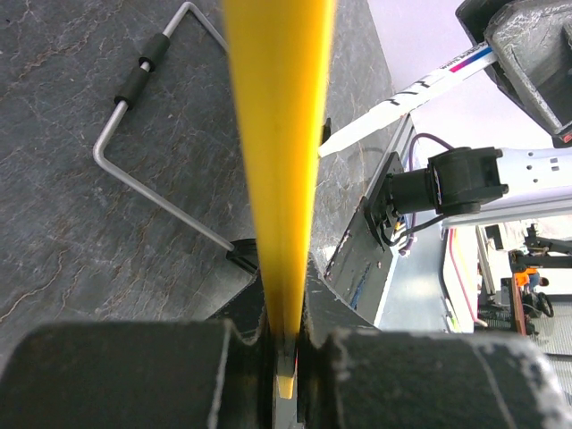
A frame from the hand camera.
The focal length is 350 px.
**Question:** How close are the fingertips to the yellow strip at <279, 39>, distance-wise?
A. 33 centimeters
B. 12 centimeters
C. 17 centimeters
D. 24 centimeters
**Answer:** B

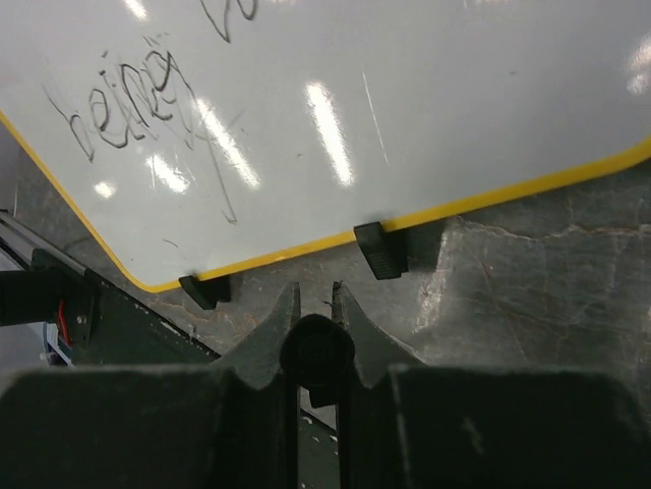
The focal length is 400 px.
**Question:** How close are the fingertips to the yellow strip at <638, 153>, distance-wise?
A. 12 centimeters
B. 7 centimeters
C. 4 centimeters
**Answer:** A

